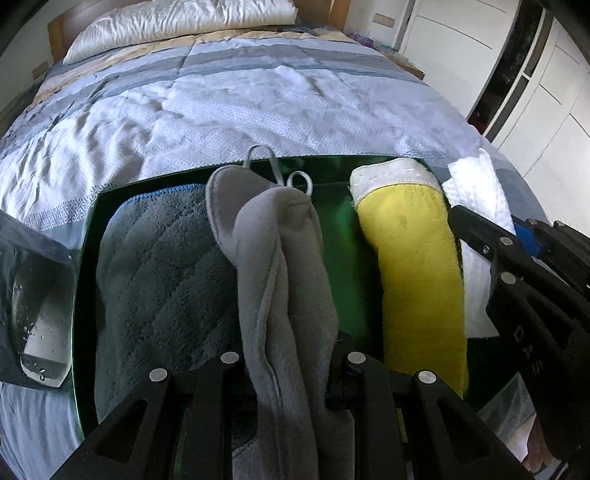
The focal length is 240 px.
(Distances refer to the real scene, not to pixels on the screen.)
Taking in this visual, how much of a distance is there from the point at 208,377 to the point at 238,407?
1.5 centimetres

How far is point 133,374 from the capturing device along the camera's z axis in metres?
0.073

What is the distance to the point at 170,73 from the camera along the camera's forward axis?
14.14 inches

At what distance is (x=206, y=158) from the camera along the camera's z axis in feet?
0.671

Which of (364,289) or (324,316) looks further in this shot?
(364,289)

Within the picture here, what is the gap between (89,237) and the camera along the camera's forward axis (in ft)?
0.405

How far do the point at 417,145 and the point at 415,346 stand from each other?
10.16 inches

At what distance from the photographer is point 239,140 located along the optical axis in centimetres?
22.2

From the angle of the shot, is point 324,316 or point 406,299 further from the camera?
point 406,299

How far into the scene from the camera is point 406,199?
145 mm

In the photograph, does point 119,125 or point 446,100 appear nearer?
point 119,125

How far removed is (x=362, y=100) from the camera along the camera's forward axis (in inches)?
12.91

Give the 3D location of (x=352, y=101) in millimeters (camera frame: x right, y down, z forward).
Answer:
(90, -215, 317)

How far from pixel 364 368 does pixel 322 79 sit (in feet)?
1.457

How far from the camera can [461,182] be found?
106 mm

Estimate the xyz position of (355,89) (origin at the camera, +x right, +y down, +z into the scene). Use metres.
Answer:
(0.108, -0.272, 0.357)

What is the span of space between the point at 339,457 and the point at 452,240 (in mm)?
140
